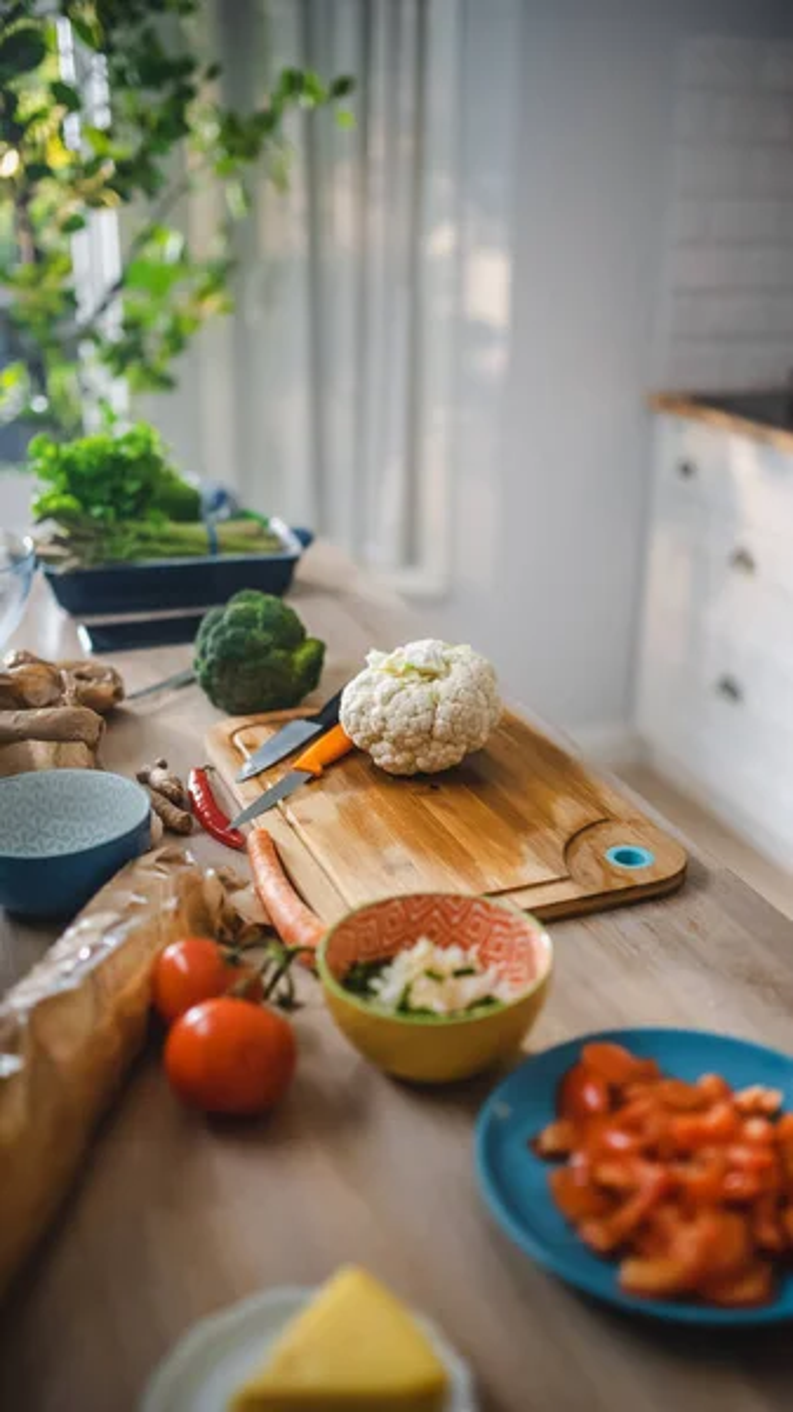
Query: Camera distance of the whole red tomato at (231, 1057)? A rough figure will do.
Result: 111 cm
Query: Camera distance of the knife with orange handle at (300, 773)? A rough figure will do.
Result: 147 cm
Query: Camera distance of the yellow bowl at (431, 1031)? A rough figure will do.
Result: 112 cm
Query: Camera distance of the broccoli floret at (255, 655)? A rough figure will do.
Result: 159 cm
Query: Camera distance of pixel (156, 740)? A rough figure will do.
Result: 158 cm
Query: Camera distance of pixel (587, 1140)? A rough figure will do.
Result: 108 cm
